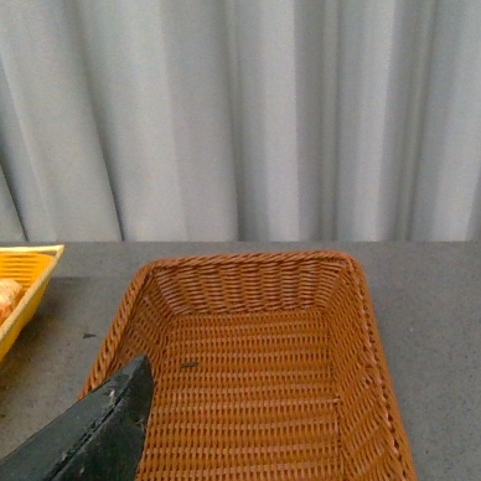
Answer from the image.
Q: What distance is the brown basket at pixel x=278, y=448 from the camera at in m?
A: 0.400
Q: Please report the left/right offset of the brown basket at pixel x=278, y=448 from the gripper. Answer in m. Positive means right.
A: -0.031
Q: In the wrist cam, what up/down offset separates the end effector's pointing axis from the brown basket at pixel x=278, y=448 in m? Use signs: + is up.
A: -0.266
